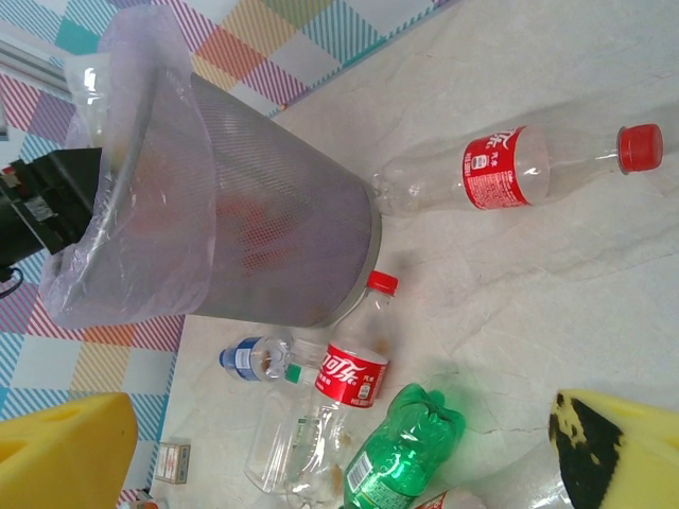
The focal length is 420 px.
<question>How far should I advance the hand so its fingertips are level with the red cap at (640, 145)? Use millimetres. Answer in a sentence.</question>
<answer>Along the gripper's pointing direction, the red cap at (640, 145) lies ahead of the fingertips by 203 millimetres.</answer>
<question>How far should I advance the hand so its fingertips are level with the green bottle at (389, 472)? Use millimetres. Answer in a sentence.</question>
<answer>Along the gripper's pointing direction, the green bottle at (389, 472) lies ahead of the fingertips by 150 millimetres.</answer>
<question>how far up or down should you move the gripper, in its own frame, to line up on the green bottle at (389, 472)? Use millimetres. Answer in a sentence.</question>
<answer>The TCP, moving up or down in gripper coordinates to center on the green bottle at (389, 472), needs to go 226 millimetres down.</answer>
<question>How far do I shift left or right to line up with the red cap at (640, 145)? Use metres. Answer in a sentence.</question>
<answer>With respect to the gripper tips, the lateral displacement of the red cap at (640, 145) is 0.194 metres right.</answer>
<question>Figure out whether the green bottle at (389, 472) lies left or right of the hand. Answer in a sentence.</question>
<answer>Horizontally, the green bottle at (389, 472) is offset from the gripper to the right.</answer>
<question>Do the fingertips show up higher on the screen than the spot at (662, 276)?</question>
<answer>No.</answer>
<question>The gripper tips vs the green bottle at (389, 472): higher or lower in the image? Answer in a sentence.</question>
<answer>In the image, the gripper tips appear higher than the green bottle at (389, 472).</answer>
